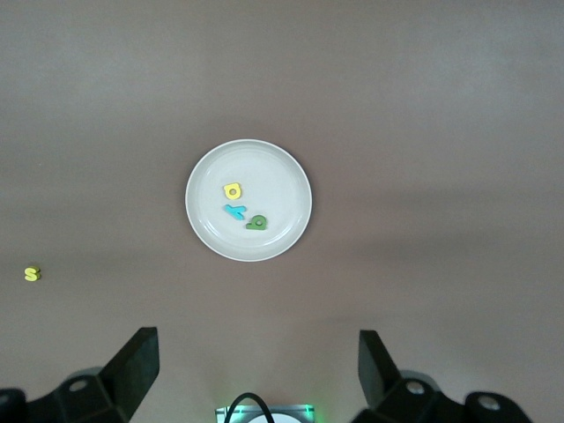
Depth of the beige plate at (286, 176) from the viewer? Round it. about 21 inches
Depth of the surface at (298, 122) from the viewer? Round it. about 21 inches
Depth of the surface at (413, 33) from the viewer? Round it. about 20 inches
